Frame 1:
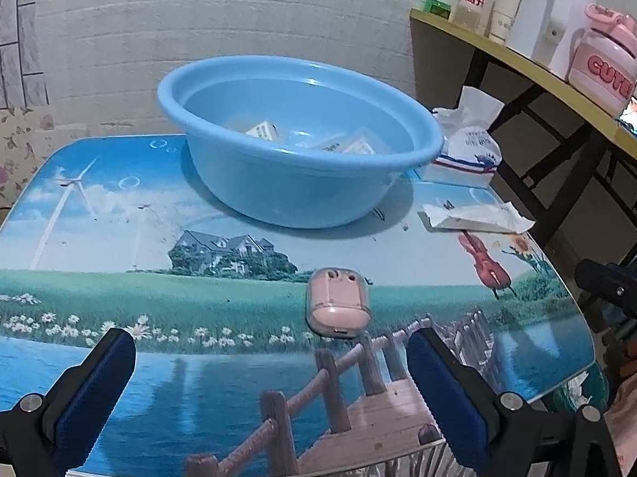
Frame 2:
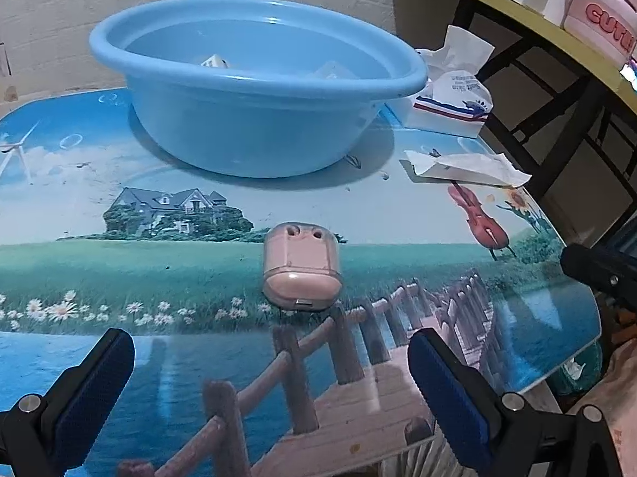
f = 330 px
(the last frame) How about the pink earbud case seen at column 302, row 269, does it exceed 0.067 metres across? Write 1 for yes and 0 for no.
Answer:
0
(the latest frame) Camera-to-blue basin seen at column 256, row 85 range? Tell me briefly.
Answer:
It's about 0.134 metres away.
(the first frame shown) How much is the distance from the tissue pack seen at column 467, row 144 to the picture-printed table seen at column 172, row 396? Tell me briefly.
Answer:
Somewhere around 0.430 metres.
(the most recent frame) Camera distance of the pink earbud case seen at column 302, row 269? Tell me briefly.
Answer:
0.155 metres, roughly.
